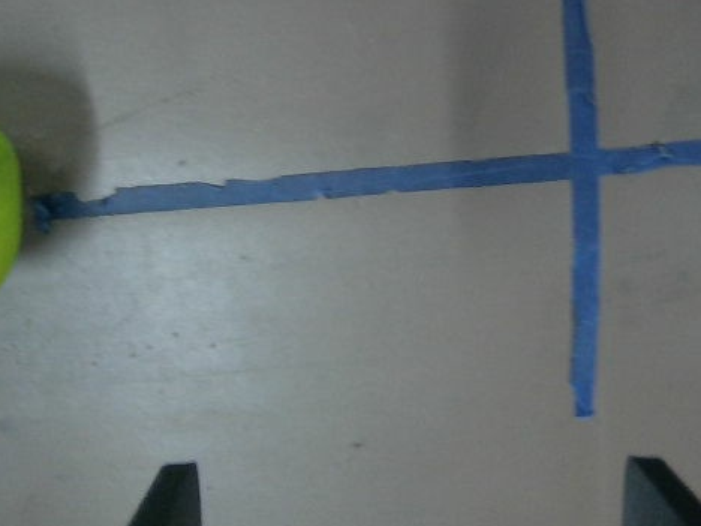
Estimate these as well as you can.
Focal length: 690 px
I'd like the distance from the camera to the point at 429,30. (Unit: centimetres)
23.5 cm.

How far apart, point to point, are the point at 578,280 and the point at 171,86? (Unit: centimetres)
16.7 cm.

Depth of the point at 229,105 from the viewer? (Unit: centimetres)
24.9 cm.

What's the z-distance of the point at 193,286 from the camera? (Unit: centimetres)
27.3 cm.

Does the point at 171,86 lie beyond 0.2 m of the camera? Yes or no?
Yes.

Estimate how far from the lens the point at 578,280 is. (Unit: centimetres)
26.0 cm.

